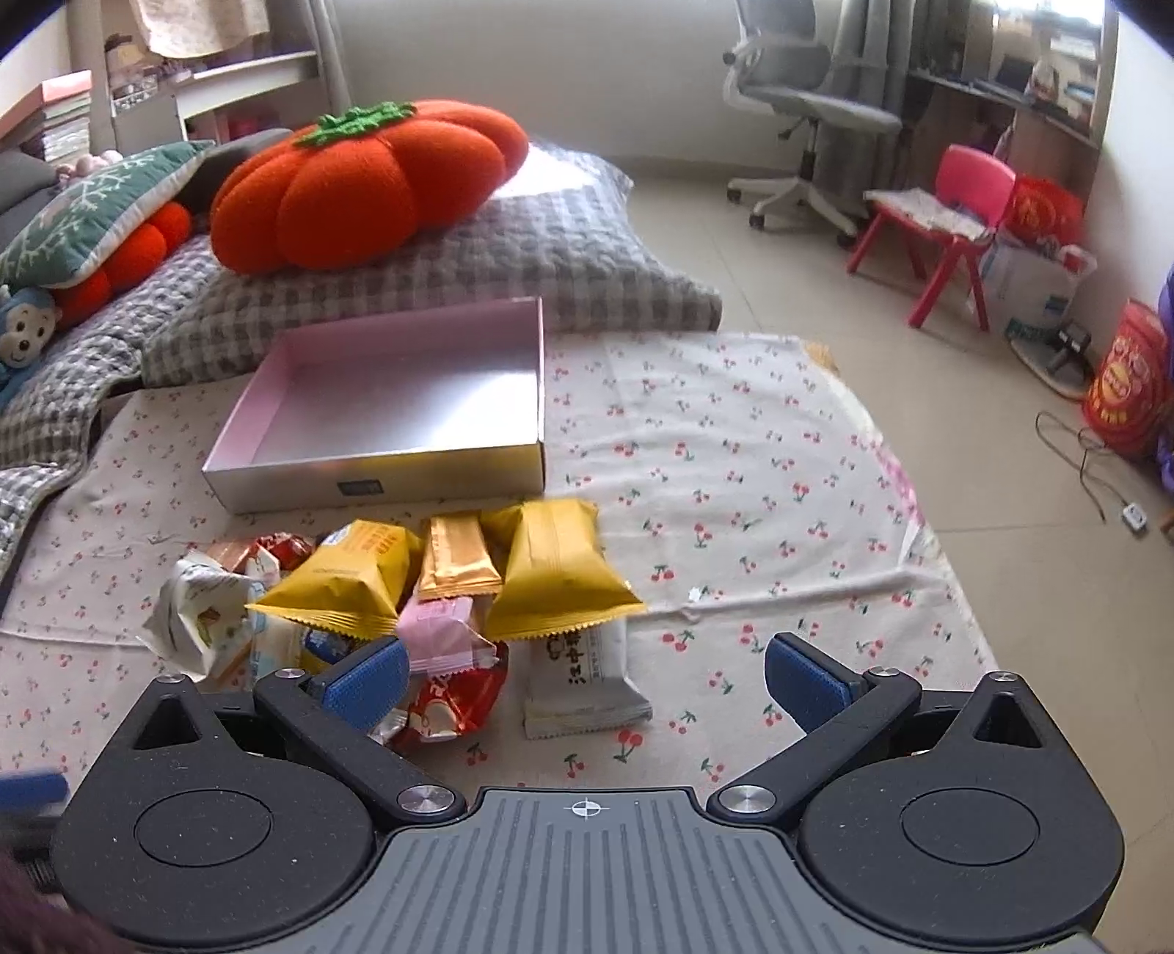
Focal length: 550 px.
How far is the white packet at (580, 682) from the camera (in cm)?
26.4
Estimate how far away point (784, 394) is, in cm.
42.2
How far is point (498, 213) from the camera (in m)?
0.520
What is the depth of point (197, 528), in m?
0.331
